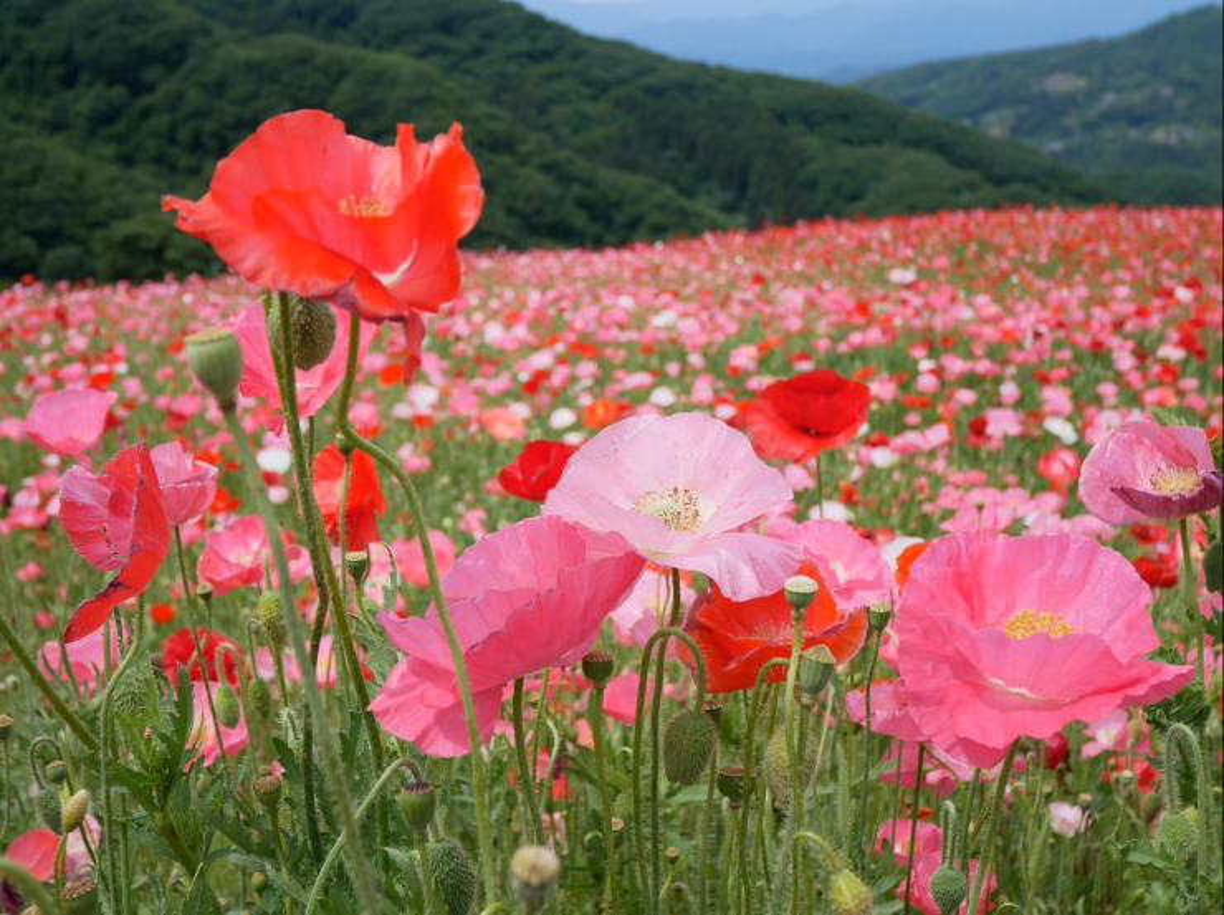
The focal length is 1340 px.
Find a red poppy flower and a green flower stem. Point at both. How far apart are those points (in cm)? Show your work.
Red poppy flower: at (341, 214), depth ≈ 34.1 cm
Green flower stem: at (435, 593), depth ≈ 32.5 cm
Offset in the image plane ≈ 9.8 cm
Depth offset = 34.1 - 32.5 = 1.6 cm
Total distance = √(offset in the image plane² + depth offset²) = √(9.8² + 1.6²) = 9.9 cm
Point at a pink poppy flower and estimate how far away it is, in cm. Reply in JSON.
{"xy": [1023, 639], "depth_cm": 36.0}
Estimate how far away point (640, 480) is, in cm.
43.5
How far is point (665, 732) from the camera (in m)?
0.431
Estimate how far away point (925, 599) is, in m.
0.384
